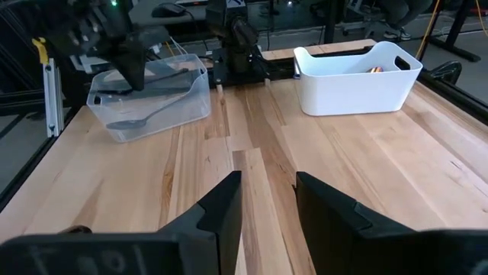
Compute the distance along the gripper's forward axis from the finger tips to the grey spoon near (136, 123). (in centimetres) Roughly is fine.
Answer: Roughly 31 cm.
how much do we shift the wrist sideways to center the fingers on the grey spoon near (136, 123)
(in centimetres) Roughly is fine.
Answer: About 20 cm to the left.
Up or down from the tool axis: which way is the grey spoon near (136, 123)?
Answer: The gripper should go down.
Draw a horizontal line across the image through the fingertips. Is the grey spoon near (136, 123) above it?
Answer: Yes.
